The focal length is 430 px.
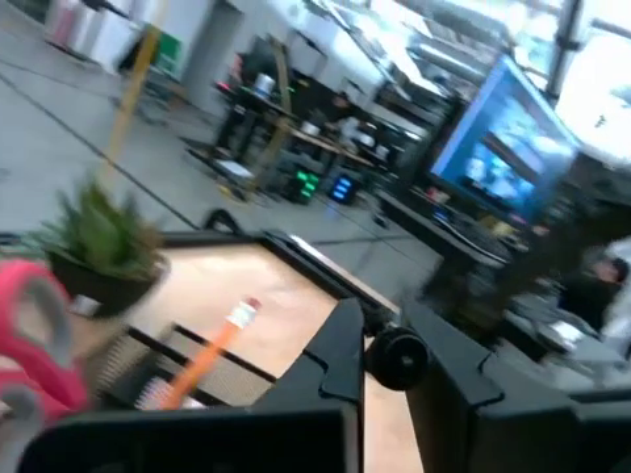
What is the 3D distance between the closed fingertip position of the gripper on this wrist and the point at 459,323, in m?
0.626

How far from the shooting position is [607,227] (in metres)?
0.483

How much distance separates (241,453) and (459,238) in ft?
4.219

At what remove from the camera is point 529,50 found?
166.32 inches

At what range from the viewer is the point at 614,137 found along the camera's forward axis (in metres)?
4.071

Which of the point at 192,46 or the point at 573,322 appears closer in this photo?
the point at 573,322

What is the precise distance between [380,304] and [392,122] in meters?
5.095

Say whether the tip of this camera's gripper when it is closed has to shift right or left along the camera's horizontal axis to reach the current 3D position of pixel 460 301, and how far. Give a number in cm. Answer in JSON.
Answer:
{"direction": "right", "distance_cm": 21.5}

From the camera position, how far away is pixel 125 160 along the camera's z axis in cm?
366.7

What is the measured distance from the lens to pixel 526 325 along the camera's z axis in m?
1.022

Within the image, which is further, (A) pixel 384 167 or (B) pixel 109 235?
(A) pixel 384 167

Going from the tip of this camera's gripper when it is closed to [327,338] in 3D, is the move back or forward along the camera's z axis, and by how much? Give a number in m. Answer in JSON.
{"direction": "back", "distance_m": 0.026}

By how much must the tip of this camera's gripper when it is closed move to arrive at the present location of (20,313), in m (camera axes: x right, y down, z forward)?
(-0.112, 0.005, 0.034)

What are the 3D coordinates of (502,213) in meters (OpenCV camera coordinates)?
(0.686, -0.084, 1.514)

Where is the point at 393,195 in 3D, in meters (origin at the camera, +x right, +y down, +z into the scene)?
(0.265, -0.139, 1.422)

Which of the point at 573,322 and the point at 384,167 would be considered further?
the point at 384,167

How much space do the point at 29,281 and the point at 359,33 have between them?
19.200ft

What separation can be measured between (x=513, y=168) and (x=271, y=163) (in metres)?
3.581

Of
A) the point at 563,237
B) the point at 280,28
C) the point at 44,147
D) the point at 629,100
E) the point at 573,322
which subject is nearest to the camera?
the point at 563,237

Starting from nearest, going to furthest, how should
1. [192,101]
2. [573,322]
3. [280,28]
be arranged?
[573,322] < [280,28] < [192,101]

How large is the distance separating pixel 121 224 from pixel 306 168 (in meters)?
5.045

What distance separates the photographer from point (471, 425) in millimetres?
62

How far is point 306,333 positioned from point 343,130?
519.9 cm

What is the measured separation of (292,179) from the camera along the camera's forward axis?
17.261ft

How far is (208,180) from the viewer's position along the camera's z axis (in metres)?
4.360

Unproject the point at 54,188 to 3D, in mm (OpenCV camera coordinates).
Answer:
(-1544, -285, 2614)

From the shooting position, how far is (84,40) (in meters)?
5.177
